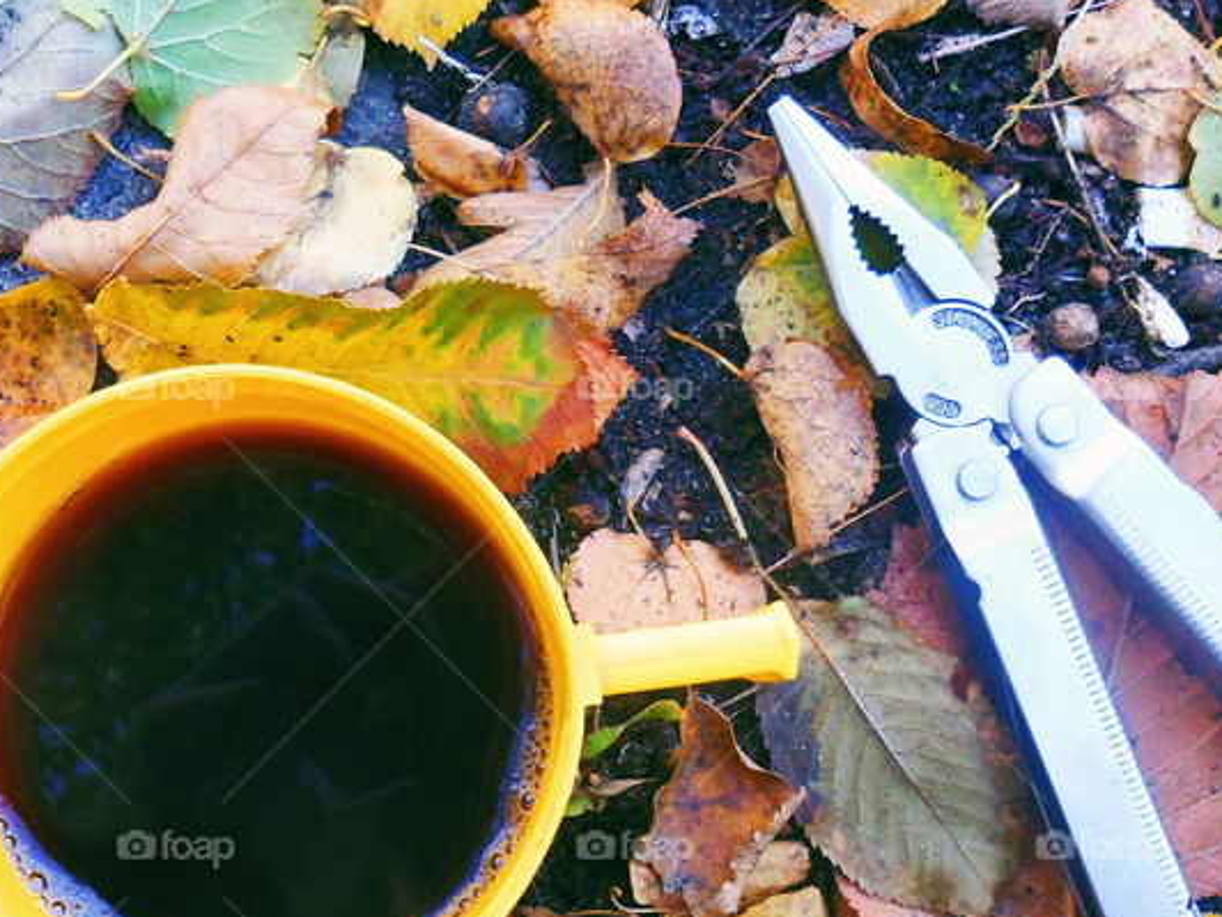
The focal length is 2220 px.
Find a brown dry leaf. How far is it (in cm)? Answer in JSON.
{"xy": [1151, 669], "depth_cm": 33.9}
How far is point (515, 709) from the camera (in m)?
0.32
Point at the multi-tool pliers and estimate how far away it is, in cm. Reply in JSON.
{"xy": [1041, 617], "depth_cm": 32.0}
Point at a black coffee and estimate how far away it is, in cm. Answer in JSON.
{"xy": [260, 697], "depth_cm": 32.3}
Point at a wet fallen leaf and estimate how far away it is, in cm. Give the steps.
Position in the image: (396, 355)
Opposite edges: (93, 309), (621, 391)
Apparent size = √((621 − 93)² + (391 − 309)²) = 534 px
Physical size ≈ 7.7 cm
Depth = focal length × physical size / apparent size = 2220 × 7.7 / 534 = 32.0 cm
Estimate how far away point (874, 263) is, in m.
0.33
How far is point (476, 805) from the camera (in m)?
0.32
